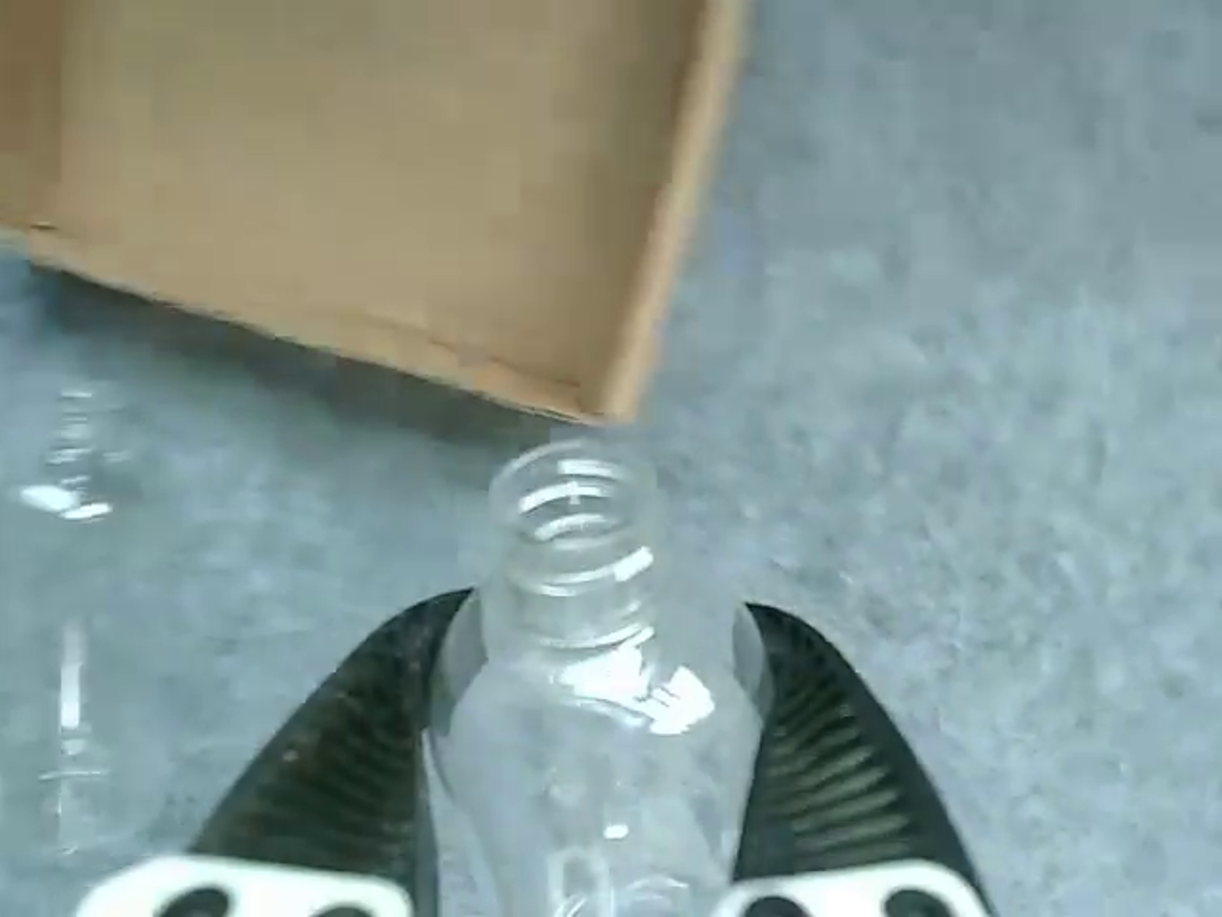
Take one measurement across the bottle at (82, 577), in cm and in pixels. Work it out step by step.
Actual size ≈ 12.8 cm
Endpoints: (82, 388), (82, 853)
Size in pixels = 853 - 388 = 465 px
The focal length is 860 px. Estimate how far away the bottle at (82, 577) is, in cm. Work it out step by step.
Depth = focal length × actual size / size in pixels = 860 × 12.8 / 465 = 23.7 cm
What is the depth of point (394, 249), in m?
0.207
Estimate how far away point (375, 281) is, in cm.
20.8
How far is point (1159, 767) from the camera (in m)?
0.237
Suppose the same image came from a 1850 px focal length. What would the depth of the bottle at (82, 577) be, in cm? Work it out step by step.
Depth = focal length × actual size / size in pixels = 1850 × 12.8 / 465 = 50.9 cm
